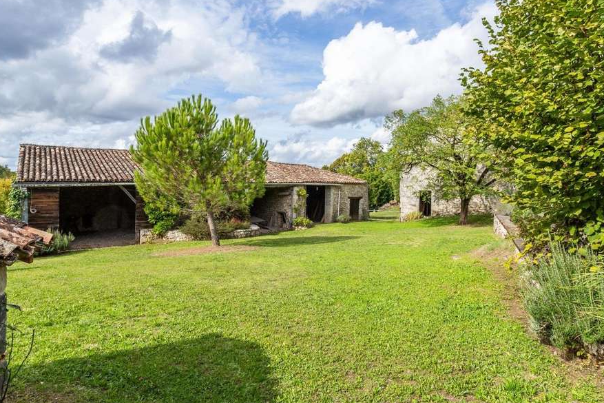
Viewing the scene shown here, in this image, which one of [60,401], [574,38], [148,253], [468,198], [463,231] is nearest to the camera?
[60,401]

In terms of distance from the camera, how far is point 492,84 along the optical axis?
6.27 m

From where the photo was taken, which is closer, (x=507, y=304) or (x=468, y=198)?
(x=507, y=304)

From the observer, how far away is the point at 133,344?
15.8 ft

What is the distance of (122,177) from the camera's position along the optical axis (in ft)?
51.8

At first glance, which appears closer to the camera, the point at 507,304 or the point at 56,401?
the point at 56,401

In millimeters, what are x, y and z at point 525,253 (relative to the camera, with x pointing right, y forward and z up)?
(3589, 5865, -842)

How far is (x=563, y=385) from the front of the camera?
3.88 m

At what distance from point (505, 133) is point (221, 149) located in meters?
9.62

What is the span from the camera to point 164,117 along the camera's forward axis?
12.1m

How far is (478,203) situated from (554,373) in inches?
801

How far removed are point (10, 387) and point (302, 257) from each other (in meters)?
8.12

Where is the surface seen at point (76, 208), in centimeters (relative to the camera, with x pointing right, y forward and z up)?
(-1228, 1927, -38)

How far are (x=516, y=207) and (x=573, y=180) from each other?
1.89m

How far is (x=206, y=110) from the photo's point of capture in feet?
41.0

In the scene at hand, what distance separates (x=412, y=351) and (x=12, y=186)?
1582 centimetres

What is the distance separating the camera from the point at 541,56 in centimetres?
494

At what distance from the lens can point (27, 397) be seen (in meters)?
3.53

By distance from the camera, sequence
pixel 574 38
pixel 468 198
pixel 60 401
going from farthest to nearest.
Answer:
pixel 468 198, pixel 574 38, pixel 60 401

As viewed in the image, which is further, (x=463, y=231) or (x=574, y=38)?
(x=463, y=231)

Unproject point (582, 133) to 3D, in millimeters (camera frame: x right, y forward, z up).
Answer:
(3528, 4613, 851)

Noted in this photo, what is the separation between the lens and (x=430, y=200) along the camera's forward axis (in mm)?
25400

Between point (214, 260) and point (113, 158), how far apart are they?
1112 centimetres
